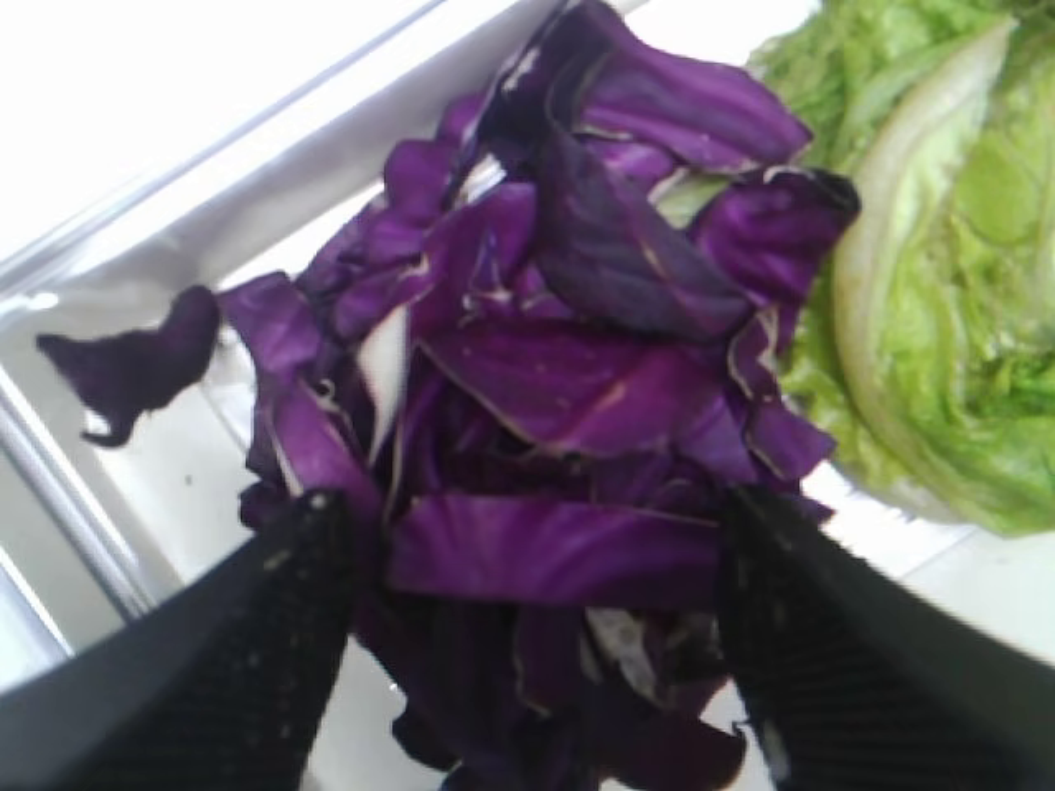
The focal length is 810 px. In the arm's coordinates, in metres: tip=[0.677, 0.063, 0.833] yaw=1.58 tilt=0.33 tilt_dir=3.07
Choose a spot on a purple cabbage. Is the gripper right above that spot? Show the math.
Purple cabbage: at (561, 414)
Where the gripper would land: (535, 536)
Gap right in the image ≈ 0.003 m
Gap up in the image ≈ 0.020 m
Image right, in the arm's axes = (cos(yaw), sin(yaw)) = (cos(1.58), sin(1.58)) = (-0.009, 1.000)
Image up, in the arm's axes = (-sin(yaw), cos(yaw)) = (-1.000, -0.009)
Move = gap right × image right + gap up × image up = 0.003 × (-0.009, 1.000) + 0.020 × (-1.000, -0.009) = (-0.020, 0.003) m
Goal = tip + move = (0.677, 0.063) + (-0.020, 0.003) = (0.657, 0.066) m
Distance to move = √((-0.020)² + 0.003²) = 0.02022 m
Lined up (within 0.02 m)? 0.02022 ≥ 0.02, so no
